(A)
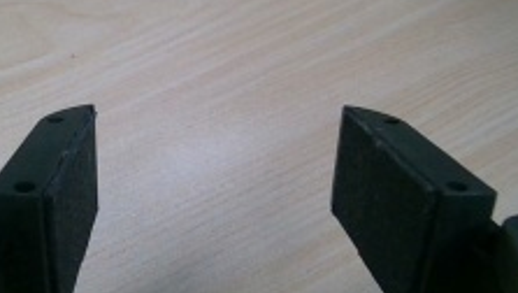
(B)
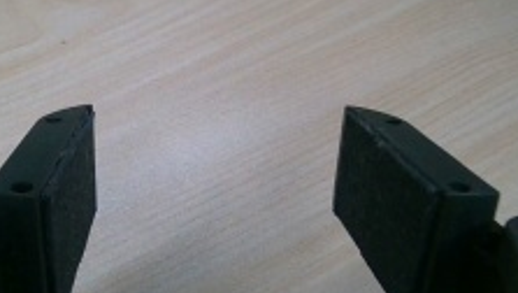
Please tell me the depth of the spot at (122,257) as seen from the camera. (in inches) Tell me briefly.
The spot at (122,257) is at a depth of 4.9 in.
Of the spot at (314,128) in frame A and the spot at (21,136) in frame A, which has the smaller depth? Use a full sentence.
The spot at (314,128) in frame A and the spot at (21,136) in frame A differ in depth, and the closer of them is the spot at (21,136) in frame A.
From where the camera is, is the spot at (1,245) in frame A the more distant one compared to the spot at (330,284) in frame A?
no
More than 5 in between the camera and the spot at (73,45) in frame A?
yes
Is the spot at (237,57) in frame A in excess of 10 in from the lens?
no
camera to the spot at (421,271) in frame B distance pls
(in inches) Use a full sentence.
The distance between the lens and the spot at (421,271) in frame B is 3.3 in.
